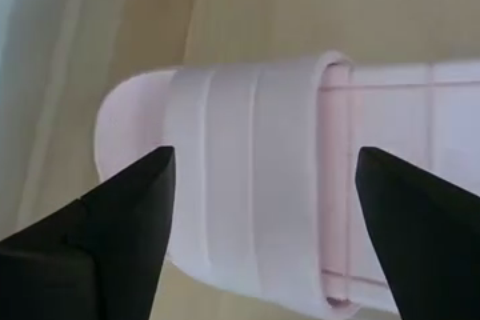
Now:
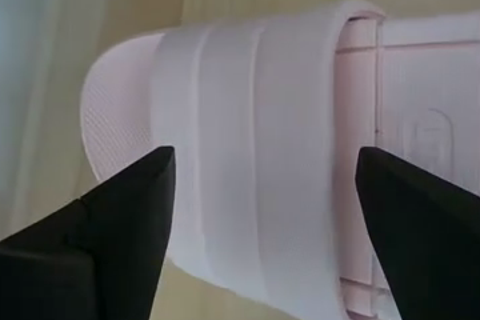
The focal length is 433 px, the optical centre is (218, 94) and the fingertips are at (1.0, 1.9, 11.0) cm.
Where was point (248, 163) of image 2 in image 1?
[246, 178]
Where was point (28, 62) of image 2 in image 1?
[38, 92]
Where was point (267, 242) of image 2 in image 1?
[261, 240]
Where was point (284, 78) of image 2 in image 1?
[279, 109]
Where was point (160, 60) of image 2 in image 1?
[174, 92]
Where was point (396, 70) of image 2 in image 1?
[364, 104]
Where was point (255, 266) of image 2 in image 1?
[250, 261]
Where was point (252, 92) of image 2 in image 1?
[253, 120]
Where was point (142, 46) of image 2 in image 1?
[152, 80]
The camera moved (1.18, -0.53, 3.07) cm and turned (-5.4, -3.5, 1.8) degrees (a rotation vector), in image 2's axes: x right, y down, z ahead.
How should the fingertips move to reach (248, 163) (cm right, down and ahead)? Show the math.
In image 1: (246, 178)
Lens distortion: small
With the camera's turn undone = (246, 178) rotated by (5.4, 3.5, -1.8) degrees = (274, 135)
Shift in y = 135 - 163 = -28 px
Pixels from centre = 135 - 94 = 41 px
Depth = (focal length * move down - pixels from centre * move ahead) / shift = (433 * (-0.53) - 41 * 3.07) / (-28) = (-229.49 - 125.87) / (-28) = -355.36 / (-28) = 12.7 cm
Right of the camera = (x - centre x) * depth / focal length = (248 - 218) * 12.7 / 433 = 0.9 cm
Down from the camera = (y - centre y) * depth / focal length = (163 - 94) * 12.7 / 433 = 2.0 cm
Offset = (right, down, depth) - fingertips = (0.9, 2.0, 12.7) - (1.0, 1.9, 11.0) = (-0.1, 0.1, 1.7) cm
Between the fingers? no
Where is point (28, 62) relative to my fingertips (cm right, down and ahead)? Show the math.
In image 1: (38, 92)
Lens distortion: small
With the camera's turn undone = (38, 92) rotated by (5.4, 3.5, -1.8) degrees = (67, 57)
Shift in x = 67 - 28 = 39 px
Pixels from centre = 67 - 218 = -151 px
Depth = (focal length * move right - pixels from centre * move ahead) / shift = (433 * 1.18 - (-151) * 3.07) / 39 = (510.94 - (-463.57)) / 39 = 974.51 / 39 = 25.0 cm
Right of the camera = (x - centre x) * depth / focal length = (28 - 218) * 25.0 / 433 = -11.0 cm
Down from the camera = (y - centre y) * depth / focal length = (62 - 94) * 25.0 / 433 = -1.8 cm
Offset = (right, down, depth) - fingertips = (-11.0, -1.8, 25.0) - (1.0, 1.9, 11.0) = (-12.0, -3.7, 14.0) cm
Between the fingers? no
